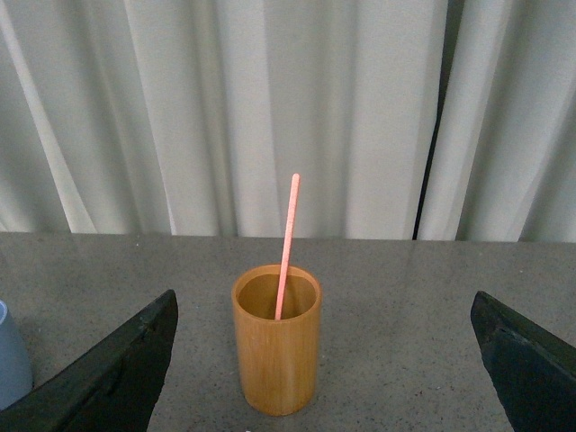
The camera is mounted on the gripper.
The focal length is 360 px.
Operator: wrist camera vertical offset from the tool axis to the blue cup
Give it in cm. Reply in plain English.
Robot: 23.6 centimeters down in the wrist view.
Operator: how far ahead of the gripper tips is the blue cup along its axis
Give it in cm. Reply in plain English.
Robot: Approx. 16.5 centimeters.
Operator: The blue cup is to the right of the end effector, true?
Robot: no
